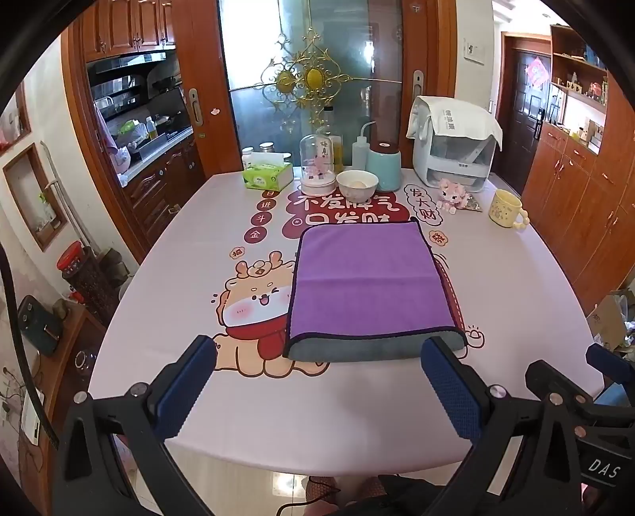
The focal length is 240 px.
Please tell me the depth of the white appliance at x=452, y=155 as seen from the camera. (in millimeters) Close to 615 millimeters.
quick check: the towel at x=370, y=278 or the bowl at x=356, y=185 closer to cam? I'd say the towel.
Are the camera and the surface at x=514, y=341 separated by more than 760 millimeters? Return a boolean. False
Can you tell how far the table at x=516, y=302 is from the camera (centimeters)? The camera is 39 centimeters from the table at x=516, y=302.
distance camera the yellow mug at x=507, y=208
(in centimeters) I'd estimate 52 centimeters.
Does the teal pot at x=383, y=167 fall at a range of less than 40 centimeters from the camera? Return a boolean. False
